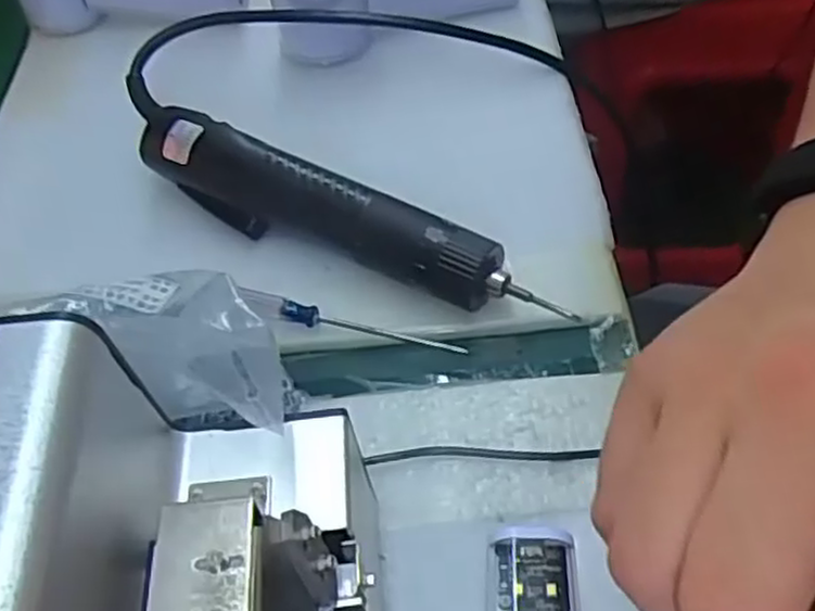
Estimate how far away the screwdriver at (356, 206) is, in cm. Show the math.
Edges: (142, 131), (575, 317)
Real size across the line of sight ≈ 22.5 cm
Apparent size = √((575 - 142)² + (317 - 131)²) = 471 px
Focal length ≈ 790 px
Depth = focal length × real size / apparent size = 790 × 22.5 / 471 = 37.7 cm
